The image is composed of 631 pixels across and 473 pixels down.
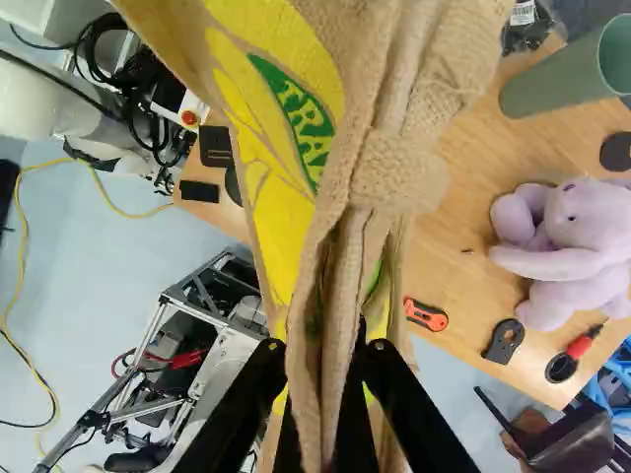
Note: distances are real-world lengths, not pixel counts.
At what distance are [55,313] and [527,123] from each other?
6.537 ft

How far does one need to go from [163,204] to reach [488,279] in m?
1.265

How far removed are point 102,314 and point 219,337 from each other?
1041 millimetres

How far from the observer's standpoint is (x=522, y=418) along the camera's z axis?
1505mm

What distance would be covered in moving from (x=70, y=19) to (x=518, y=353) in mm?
1218

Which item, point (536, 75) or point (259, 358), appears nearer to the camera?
point (259, 358)

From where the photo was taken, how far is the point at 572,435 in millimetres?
1012

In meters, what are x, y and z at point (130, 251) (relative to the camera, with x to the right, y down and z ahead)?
(-0.934, 0.030, 1.122)

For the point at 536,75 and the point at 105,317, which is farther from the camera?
the point at 105,317

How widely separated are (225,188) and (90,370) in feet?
5.253

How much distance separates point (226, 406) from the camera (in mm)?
95

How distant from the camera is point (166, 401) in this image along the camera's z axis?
0.643 m

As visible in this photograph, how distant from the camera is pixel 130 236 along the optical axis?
1.105 m

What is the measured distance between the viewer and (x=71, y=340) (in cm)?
120.6

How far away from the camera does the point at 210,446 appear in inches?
3.20

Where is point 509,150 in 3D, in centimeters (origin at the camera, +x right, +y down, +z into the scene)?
(34.4, -17.8, 43.4)

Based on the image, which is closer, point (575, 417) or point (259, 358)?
point (259, 358)

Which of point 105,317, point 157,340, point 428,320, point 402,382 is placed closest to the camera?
point 402,382

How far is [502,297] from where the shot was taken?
1.672ft

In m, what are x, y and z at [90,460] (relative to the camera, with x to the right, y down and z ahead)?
(-1.495, 1.372, 1.402)

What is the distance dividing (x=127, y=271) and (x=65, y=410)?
102.5 cm

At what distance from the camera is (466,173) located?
441 mm

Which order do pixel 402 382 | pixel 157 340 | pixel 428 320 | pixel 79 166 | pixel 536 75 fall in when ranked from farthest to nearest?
pixel 79 166 > pixel 157 340 > pixel 428 320 > pixel 536 75 > pixel 402 382
